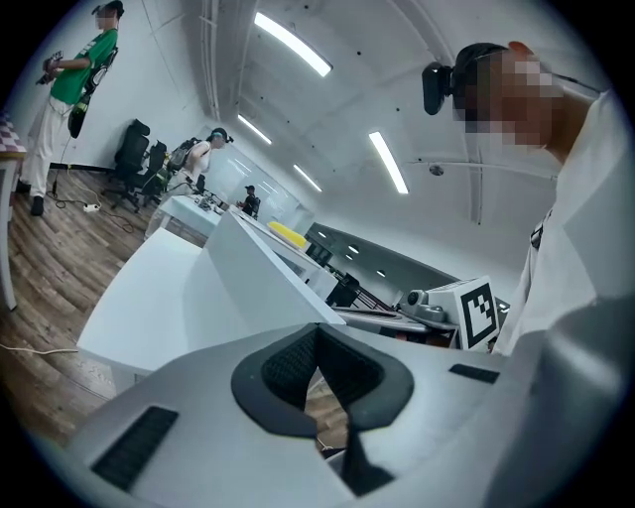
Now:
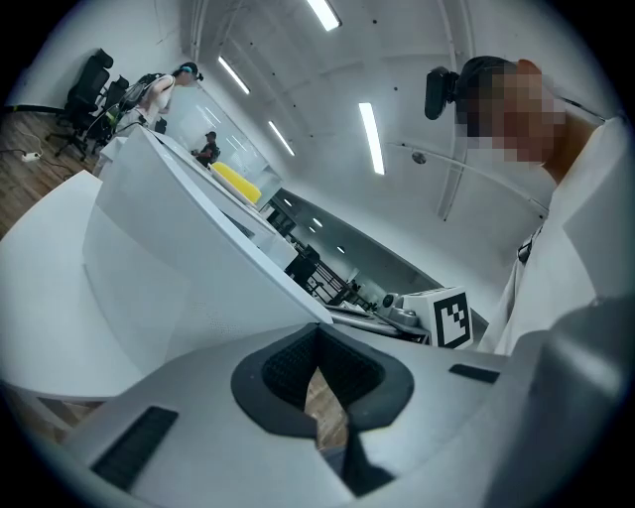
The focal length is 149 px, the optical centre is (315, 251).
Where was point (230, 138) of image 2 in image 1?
[262, 184]
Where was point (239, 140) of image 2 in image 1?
[270, 185]
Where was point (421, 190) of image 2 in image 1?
[448, 199]
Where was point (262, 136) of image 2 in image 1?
[290, 178]
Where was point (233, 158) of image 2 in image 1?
[268, 201]
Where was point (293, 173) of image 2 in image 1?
[323, 207]
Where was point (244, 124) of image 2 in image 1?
[272, 170]
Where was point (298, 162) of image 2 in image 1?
[326, 196]
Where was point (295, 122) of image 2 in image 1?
[316, 161]
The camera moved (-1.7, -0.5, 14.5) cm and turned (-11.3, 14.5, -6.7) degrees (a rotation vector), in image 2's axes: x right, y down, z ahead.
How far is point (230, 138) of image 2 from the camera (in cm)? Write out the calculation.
Same point in image 1: (262, 184)
Lens distortion: too large to triangulate
Depth ≈ 358.4 cm
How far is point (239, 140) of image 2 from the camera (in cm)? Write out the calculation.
Same point in image 1: (270, 185)
Lens distortion: too large to triangulate
Depth ≈ 377.8 cm
